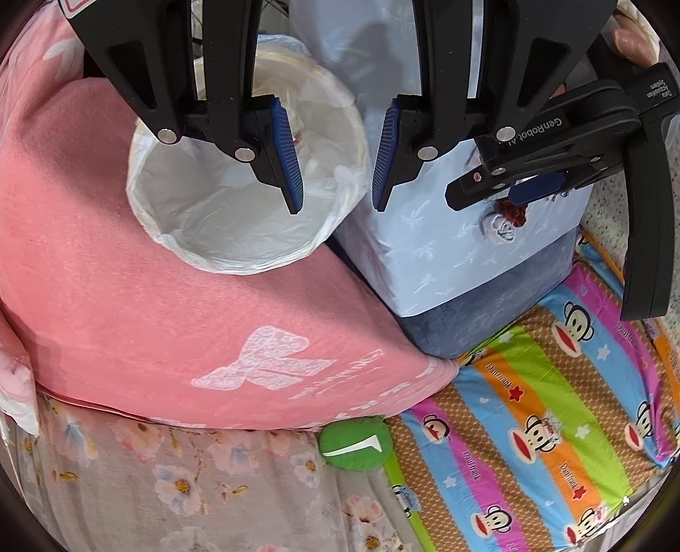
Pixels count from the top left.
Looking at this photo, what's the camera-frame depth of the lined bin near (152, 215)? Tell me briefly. 221 millimetres or so.
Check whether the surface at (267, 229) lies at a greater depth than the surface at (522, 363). No.
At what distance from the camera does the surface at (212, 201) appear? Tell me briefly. Around 347 millimetres.
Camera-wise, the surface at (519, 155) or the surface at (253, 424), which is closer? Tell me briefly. Looks like the surface at (519, 155).
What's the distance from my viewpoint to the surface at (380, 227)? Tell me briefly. The depth is 358 millimetres.
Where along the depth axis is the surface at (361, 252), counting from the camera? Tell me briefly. 539 millimetres from the camera.
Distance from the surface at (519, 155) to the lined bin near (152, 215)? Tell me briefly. The distance is about 302 millimetres.
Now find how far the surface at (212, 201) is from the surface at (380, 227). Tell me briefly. It comes to 245 millimetres.
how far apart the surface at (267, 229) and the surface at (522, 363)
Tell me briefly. 1061 millimetres
